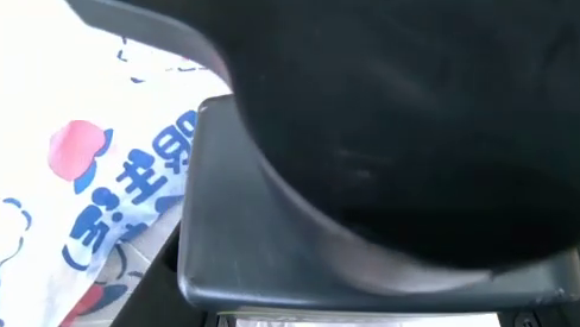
From this vantage point, how far off is the spot at (x=63, y=107)? Give it in centimetres.
Answer: about 17.2 cm
Estimate the camera's range to the spot at (x=117, y=214). Give it in centimetres.
Answer: about 20.3 cm
Determine the distance from the spot at (x=102, y=180) to the spot at (x=27, y=251). Give it in centimetres.
Answer: about 4.3 cm
Estimate the camera's range to the spot at (x=27, y=251). Give it in centimetres.
Answer: about 18.2 cm
Pick the nearer of the spot at (x=137, y=165) and the spot at (x=54, y=117).
Answer: the spot at (x=54, y=117)
What's the distance from my viewpoint to the spot at (x=102, y=180)? Give it in centimetres.
Answer: about 19.6 cm
what depth is the spot at (x=159, y=238) at
Give it in centimetres.
Answer: about 21.3 cm
What is the distance between the spot at (x=63, y=107) and the spot at (x=137, y=165), measured point to point? Give it in centimetres.
Answer: about 4.5 cm
